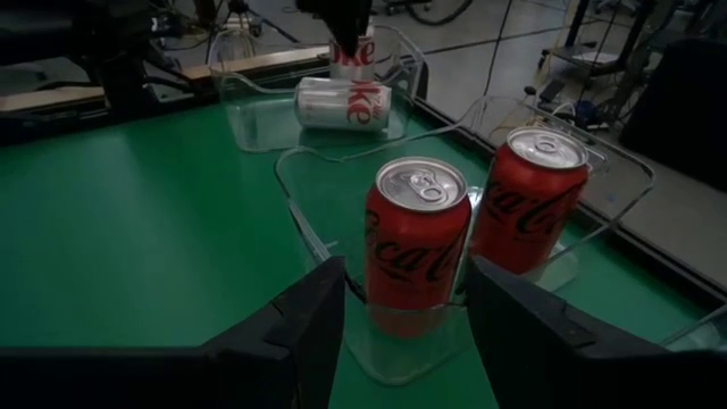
Query: Kindly provide the distance between the spot at pixel (67, 127) and the spot at pixel (337, 292). (Unit: metres)
Result: 0.584 m.
Query: Kindly provide the distance between the spot at pixel (275, 55) and the spot at pixel (132, 139). (Unit: metres)
Result: 0.330 m.
Query: Kindly provide the distance between the spot at pixel (302, 251) and the spot at pixel (222, 126). (Unit: metres)
Result: 0.275 m.
Query: Could you estimate how far the spot at pixel (337, 292) is from the camera? (Unit: metres)
Result: 0.089 m.
Query: The spot at pixel (302, 251) — depth? (Unit: metres)
Result: 0.353 m.
